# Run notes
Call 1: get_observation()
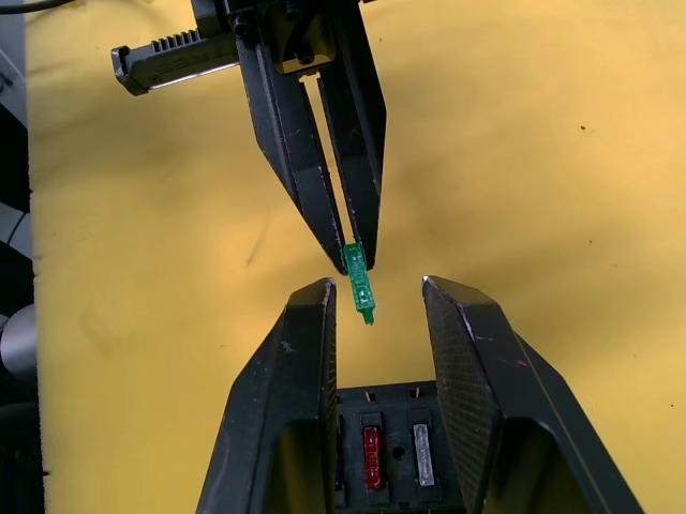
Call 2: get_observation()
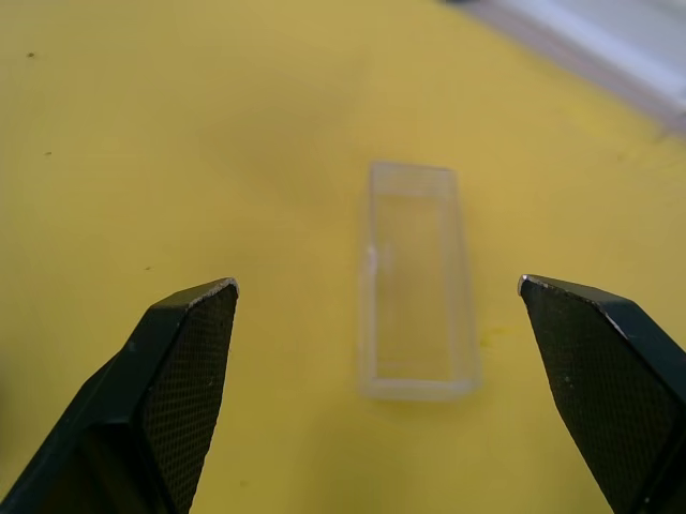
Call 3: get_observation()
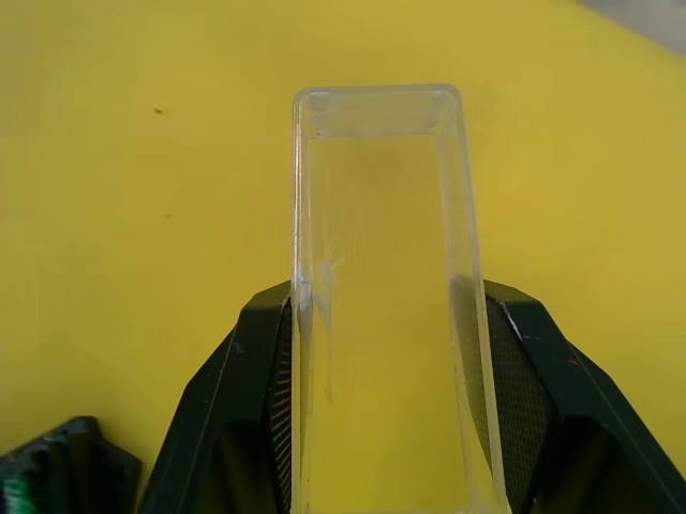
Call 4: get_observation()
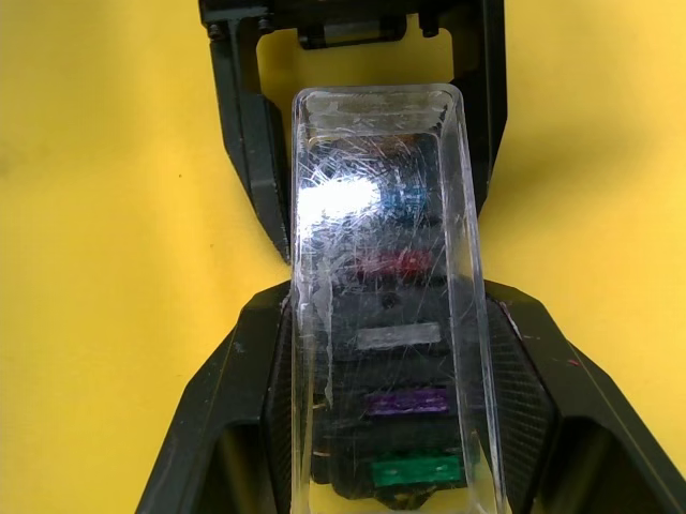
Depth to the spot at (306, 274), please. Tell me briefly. Close to 8.9 centimeters.
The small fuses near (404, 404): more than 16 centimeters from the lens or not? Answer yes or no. No.
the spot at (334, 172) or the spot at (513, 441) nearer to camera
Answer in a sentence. The spot at (513, 441) is closer.
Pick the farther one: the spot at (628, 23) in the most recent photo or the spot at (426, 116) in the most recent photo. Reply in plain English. The spot at (628, 23) in the most recent photo, by depth.
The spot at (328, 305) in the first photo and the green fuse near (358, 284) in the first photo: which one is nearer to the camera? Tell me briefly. Looks like the spot at (328, 305) in the first photo.
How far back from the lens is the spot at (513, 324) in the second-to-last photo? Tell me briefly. Looks like 7.3 centimeters.
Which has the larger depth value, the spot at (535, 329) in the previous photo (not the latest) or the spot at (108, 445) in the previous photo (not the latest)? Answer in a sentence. The spot at (108, 445) in the previous photo (not the latest) is further.
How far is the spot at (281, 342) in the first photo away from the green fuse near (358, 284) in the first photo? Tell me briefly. 4.0 centimeters
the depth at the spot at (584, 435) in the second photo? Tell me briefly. 7.7 centimeters from the camera.
